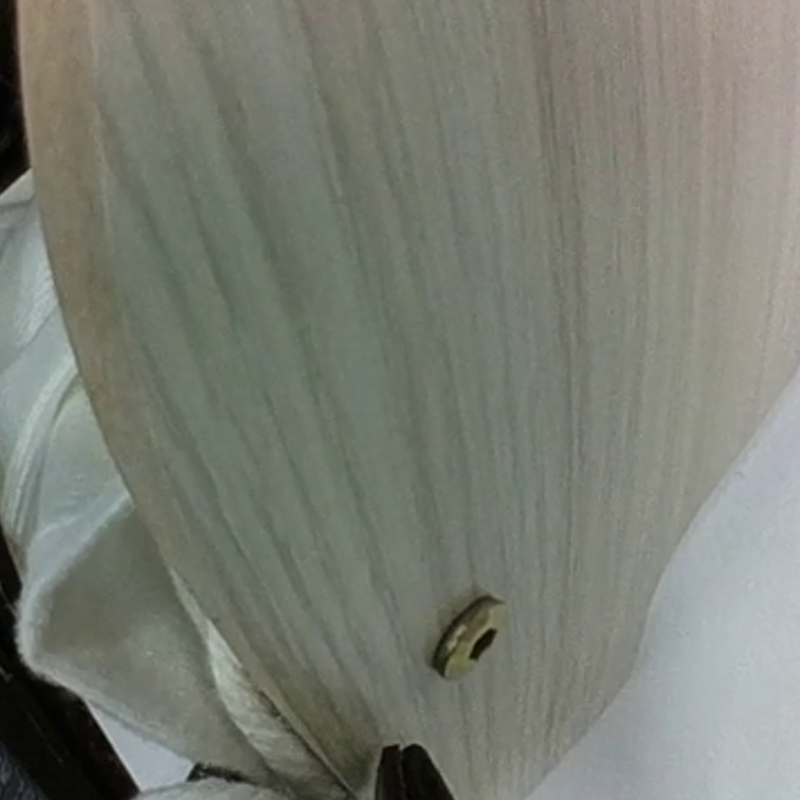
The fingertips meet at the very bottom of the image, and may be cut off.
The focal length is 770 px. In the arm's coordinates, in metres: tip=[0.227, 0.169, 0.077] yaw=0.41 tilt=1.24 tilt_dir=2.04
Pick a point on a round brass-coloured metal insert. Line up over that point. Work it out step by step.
Round brass-coloured metal insert: pixel (468, 637)
Going straight down, the gripper lands at: (314, 781)
Gap right in the image ≈ 0.023 m
Gap up in the image ≈ 0.014 m
Image right, in the arm's axes = (cos(yaw), sin(yaw)) = (cos(0.41), sin(0.41)) = (0.917, 0.399)
Image up, in the arm's axes = (-sin(yaw), cos(yaw)) = (-0.399, 0.917)
Move = gap right × image right + gap up × image up = 0.023 × (0.917, 0.399) + 0.014 × (-0.399, 0.917) = (0.016, 0.022) m
New position = tip + move = (0.227, 0.169) + (0.016, 0.022) = (0.243, 0.191) m
Distance to move = √(0.016² + 0.022²) = 0.027 m
Lined up already (within 0.02 m)? 0.027 ≥ 0.02, so no
